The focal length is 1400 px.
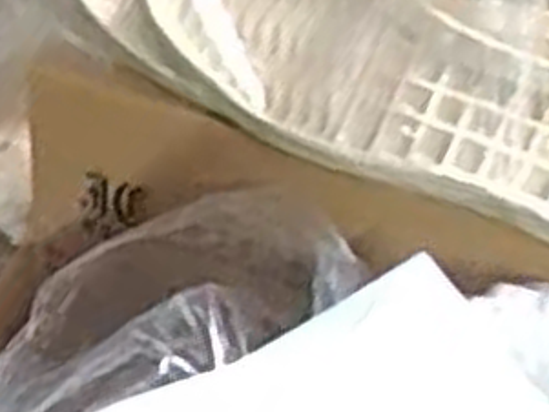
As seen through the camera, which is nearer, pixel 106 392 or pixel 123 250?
pixel 106 392

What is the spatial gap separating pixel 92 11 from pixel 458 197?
8.31 inches

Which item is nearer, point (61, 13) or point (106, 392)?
point (106, 392)

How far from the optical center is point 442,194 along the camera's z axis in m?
0.70

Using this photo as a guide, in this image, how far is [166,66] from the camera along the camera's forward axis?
71.2cm

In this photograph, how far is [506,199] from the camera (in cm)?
68.6

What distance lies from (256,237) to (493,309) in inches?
5.56

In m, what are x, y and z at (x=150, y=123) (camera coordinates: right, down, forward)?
(-0.067, -0.045, 0.756)

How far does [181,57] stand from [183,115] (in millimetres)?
42

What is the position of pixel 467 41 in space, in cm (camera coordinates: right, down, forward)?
(9.8, -8.3, 71.2)

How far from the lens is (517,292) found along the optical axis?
66.0 cm

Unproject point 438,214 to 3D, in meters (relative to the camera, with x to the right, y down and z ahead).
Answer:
(0.083, 0.004, 0.714)

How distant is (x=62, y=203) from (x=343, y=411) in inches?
10.40

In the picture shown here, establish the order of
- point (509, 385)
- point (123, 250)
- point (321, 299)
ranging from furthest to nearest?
point (123, 250) > point (321, 299) > point (509, 385)

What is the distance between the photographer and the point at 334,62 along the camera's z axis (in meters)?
0.73

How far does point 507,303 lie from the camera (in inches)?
25.44

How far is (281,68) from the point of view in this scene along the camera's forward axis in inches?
27.93

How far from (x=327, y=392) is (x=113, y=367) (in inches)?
4.37

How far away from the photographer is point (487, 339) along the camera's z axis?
0.63 meters

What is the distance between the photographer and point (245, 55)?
67.9 centimetres

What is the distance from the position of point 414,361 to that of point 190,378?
10.4cm

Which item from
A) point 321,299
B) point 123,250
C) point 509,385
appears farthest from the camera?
point 123,250

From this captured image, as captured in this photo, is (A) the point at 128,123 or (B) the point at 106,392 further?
(A) the point at 128,123
